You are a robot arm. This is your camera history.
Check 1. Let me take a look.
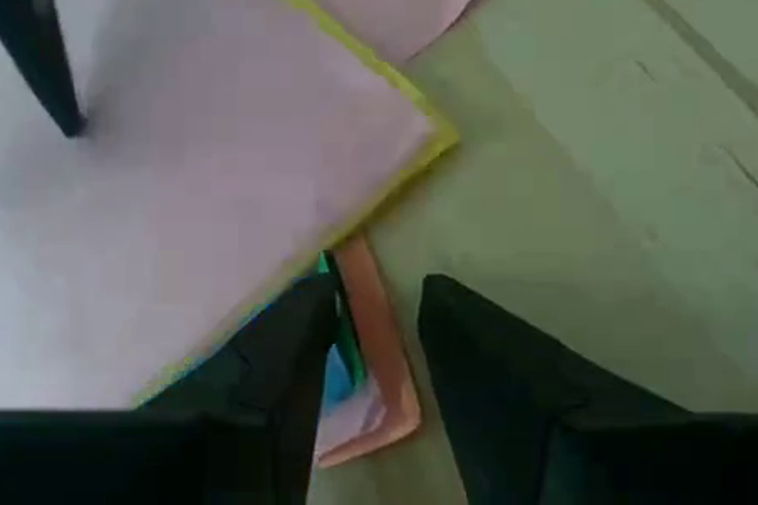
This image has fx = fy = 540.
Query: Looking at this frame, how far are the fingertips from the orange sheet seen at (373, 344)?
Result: That's about 0.8 cm.
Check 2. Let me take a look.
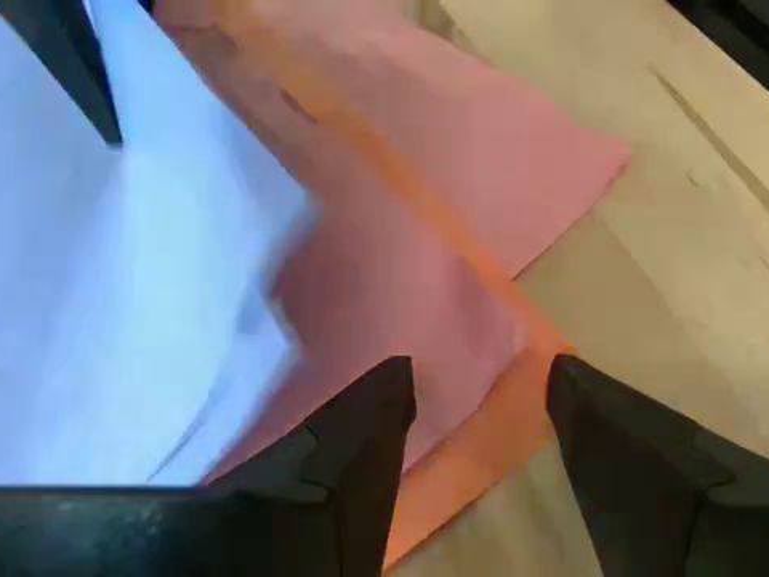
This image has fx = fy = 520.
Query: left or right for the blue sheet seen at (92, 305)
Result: Left, I think.
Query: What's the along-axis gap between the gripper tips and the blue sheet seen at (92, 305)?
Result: Estimated 3.6 cm.
